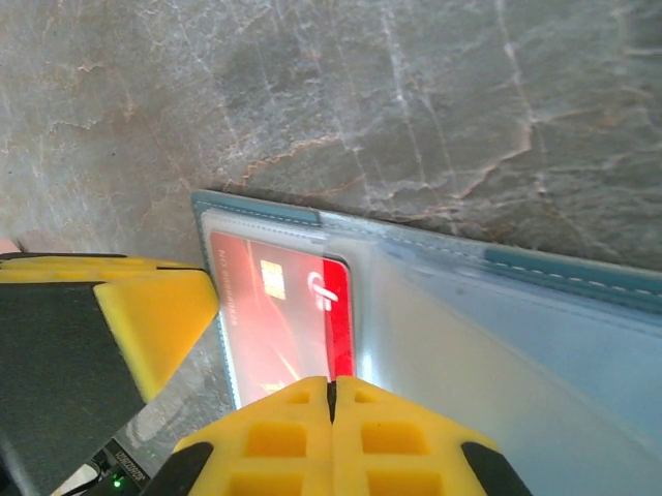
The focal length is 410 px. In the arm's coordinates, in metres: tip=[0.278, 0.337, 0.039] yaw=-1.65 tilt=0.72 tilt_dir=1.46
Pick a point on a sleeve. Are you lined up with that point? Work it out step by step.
Sleeve: pixel (279, 320)
Spot straight below the gripper: (361, 375)
Error right in the picture ≈ -0.028 m
Error up in the picture ≈ 0.003 m
Picture right, in the arm's axes = (cos(yaw), sin(yaw)) = (cos(-1.65), sin(-1.65)) = (-0.079, -0.997)
Picture up, in the arm's axes = (-sin(yaw), cos(yaw)) = (0.997, -0.079)
Move = error right × picture right + error up × picture up = -0.028 × (-0.079, -0.997) + 0.003 × (0.997, -0.079) = (0.005, 0.028) m
Target = tip + move = (0.278, 0.337) + (0.005, 0.028) = (0.283, 0.365) m
Distance to move = √(0.005² + 0.028²) = 0.028 m
Lined up (within 0.02 m)? 0.028 ≥ 0.02, so no
